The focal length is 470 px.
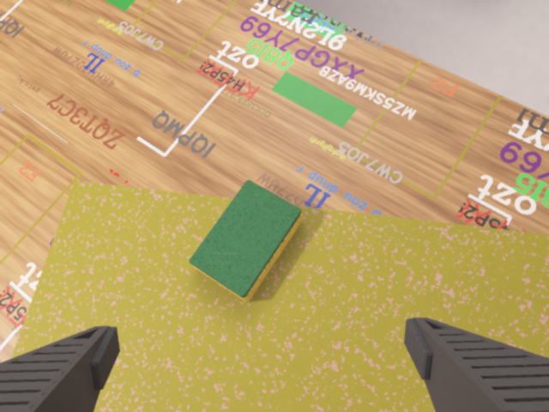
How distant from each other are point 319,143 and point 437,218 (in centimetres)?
13.9

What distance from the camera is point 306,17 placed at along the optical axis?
552 mm

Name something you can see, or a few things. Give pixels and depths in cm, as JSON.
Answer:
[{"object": "sponge", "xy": [247, 239], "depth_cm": 42.9}]

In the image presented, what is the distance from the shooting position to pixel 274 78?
1.721 ft

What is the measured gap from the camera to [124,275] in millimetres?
458

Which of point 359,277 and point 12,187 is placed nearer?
point 359,277

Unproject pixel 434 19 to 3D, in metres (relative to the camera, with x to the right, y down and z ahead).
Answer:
(0.447, -0.522, 1.305)

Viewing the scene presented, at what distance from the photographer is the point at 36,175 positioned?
0.517 m

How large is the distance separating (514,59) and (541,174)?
935 mm

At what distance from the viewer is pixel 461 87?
490mm

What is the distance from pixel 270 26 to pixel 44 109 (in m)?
0.285

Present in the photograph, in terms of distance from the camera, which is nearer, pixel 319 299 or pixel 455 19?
pixel 319 299

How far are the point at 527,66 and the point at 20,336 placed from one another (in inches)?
50.30

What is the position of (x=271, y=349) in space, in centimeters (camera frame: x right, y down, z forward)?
(-0.3, 12.8, 41.4)

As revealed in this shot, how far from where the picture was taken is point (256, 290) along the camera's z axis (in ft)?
1.430

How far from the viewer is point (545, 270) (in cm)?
41.0

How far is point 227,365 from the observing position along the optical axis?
1.359 feet
